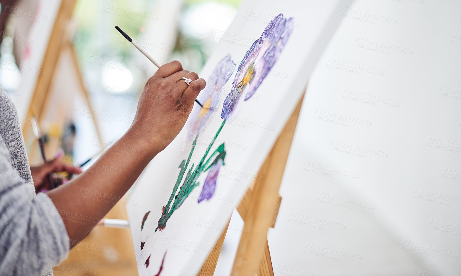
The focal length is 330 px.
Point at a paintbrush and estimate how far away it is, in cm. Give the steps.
Position in the image: (144, 52)
Endpoints: (115, 26), (203, 107)
Size in the image = √((203 − 115)² + (107 − 26)²) = 120 px
True size ≈ 17.0 cm
Depth = focal length × true size ÷ size in the image = 330 × 17.0 ÷ 120 = 46.8 cm
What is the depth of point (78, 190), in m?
0.34
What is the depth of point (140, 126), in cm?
40.0
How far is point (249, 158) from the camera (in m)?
0.35
